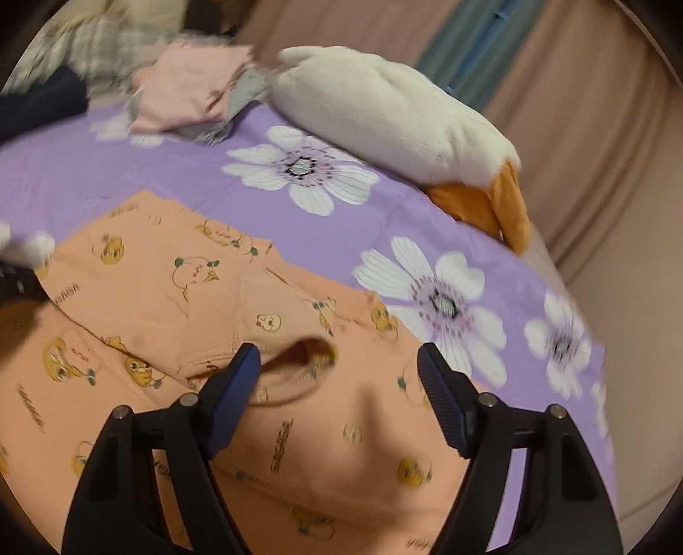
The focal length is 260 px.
Prompt: Estimate depth: the folded sleeve cuff at x=299, y=359.
Response: 15 cm.

Prompt: As seen in the photo, which lies farther from the camera: point x=326, y=409 or point x=373, y=254?
Response: Point x=373, y=254.

Prompt: I want to know how far point x=347, y=194 is from the camera.
Response: 39 cm.

Prompt: Depth-wise, point x=220, y=140 or point x=278, y=320: which comes first?
Response: Point x=278, y=320.

Prompt: Need depth of point x=214, y=333 from the camera.
Response: 14 cm.

Prompt: Point x=240, y=176: less than 70 cm from camera?
Response: Yes.

Prompt: Can you estimate how far the folded sleeve cuff at x=299, y=359 is from point x=326, y=409?
Response: 3 cm.

